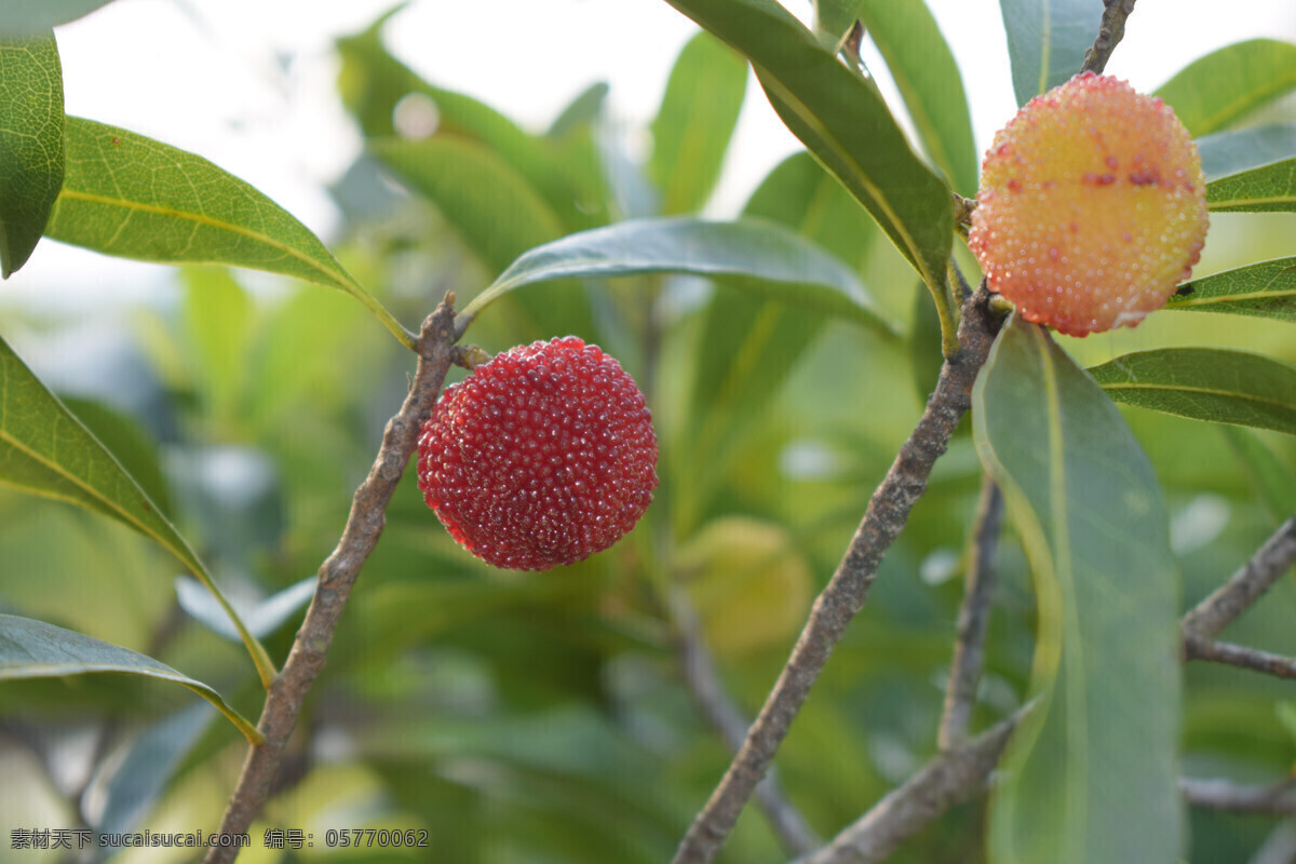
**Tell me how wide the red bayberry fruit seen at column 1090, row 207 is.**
~2.2 cm

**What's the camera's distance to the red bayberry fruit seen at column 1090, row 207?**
~11.2 cm

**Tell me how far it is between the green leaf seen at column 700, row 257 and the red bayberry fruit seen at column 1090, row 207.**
~5.3 cm

